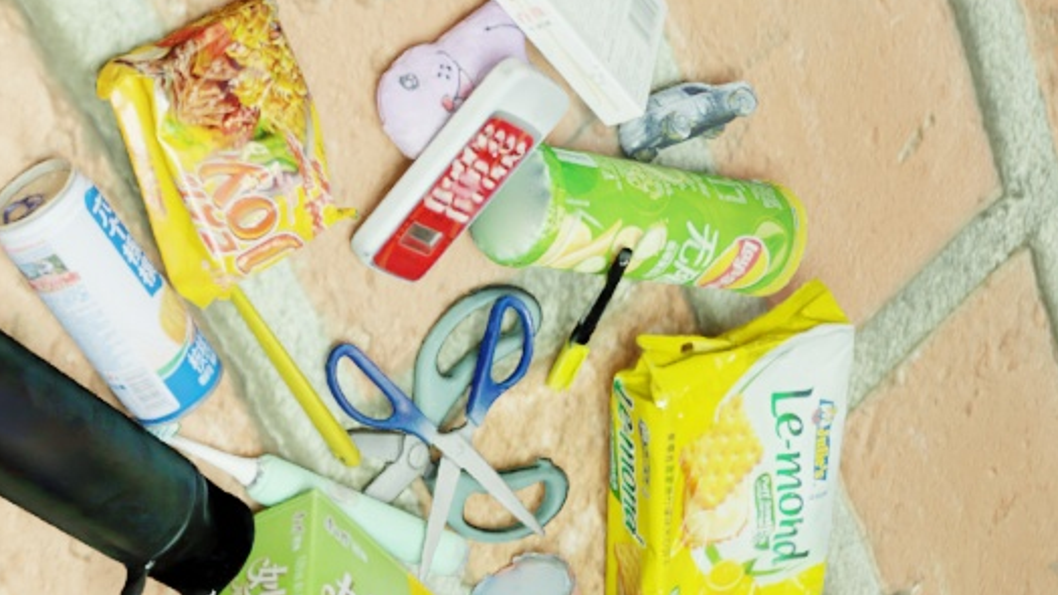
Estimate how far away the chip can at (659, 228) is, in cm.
107.2
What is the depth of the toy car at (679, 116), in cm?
109.5
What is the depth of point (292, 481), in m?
0.99
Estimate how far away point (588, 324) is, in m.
1.05
